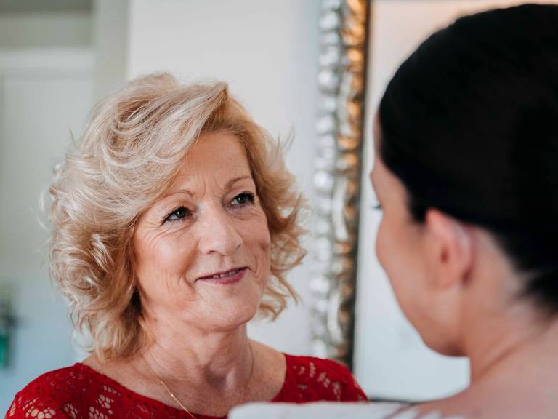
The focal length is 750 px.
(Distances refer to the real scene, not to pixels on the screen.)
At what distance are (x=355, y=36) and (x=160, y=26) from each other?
0.61 metres

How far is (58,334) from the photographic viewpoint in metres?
4.15

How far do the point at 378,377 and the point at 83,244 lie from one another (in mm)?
980

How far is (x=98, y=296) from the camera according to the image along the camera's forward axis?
1526 mm

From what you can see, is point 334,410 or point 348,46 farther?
point 348,46

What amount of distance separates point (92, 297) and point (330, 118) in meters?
0.88

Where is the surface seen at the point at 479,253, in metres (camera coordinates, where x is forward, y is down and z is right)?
(0.61, 0.04, 0.16)

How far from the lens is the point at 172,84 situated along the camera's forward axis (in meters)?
1.55

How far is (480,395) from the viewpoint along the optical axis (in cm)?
61

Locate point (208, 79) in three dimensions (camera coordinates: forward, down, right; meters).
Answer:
(1.61, -0.28, -0.15)

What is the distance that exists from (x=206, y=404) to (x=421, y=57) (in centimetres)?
108

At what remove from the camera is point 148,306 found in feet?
5.11

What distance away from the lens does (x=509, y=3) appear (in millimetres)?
2056

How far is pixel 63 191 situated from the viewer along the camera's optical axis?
1.53 metres

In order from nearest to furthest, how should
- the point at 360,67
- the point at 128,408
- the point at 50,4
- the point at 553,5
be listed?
the point at 553,5
the point at 128,408
the point at 360,67
the point at 50,4

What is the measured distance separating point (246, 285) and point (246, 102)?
0.88m

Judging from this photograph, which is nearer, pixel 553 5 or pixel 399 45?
pixel 553 5

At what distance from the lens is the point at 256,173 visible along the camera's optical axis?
5.52 feet

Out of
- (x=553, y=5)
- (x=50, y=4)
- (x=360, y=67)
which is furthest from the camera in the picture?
(x=50, y=4)

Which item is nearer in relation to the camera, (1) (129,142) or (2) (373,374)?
(1) (129,142)

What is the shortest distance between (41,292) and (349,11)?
277 cm

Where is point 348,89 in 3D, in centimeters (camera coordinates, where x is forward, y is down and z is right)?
(210, -33, 19)

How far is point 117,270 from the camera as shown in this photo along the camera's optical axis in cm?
152
